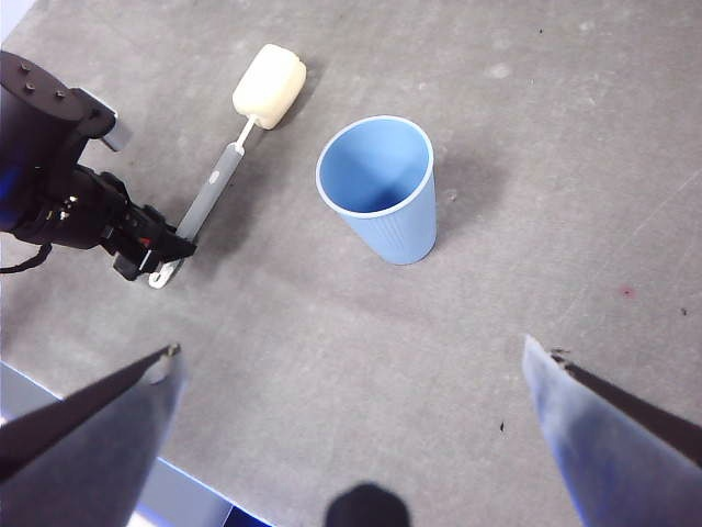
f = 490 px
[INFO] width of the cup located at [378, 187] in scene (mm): 79
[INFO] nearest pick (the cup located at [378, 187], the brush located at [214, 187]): cup
